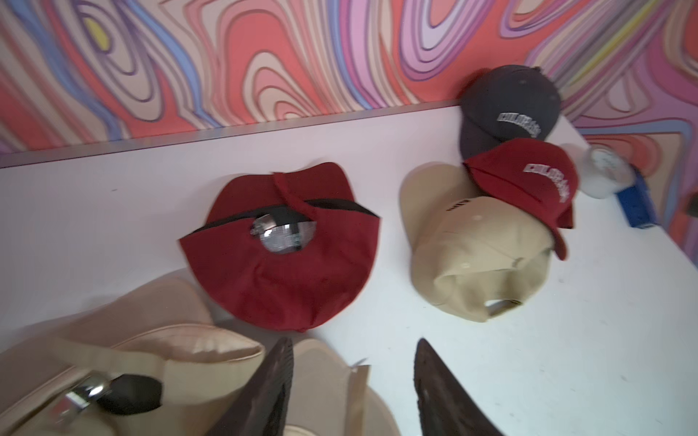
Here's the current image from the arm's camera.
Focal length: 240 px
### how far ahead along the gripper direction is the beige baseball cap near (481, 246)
183 millimeters

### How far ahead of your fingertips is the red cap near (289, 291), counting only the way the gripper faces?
156 millimeters

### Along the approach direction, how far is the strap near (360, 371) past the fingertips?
120 millimeters

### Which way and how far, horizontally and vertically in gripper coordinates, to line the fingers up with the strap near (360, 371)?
right by 12 millimeters and down by 202 millimeters

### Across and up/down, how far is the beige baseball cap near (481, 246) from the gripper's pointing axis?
right by 157 millimeters and down by 76 millimeters

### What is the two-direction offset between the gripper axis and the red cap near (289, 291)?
left by 72 millimeters and down by 118 millimeters

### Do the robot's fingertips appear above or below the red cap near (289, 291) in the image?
below

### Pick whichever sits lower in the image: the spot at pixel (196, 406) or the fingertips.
the spot at pixel (196, 406)

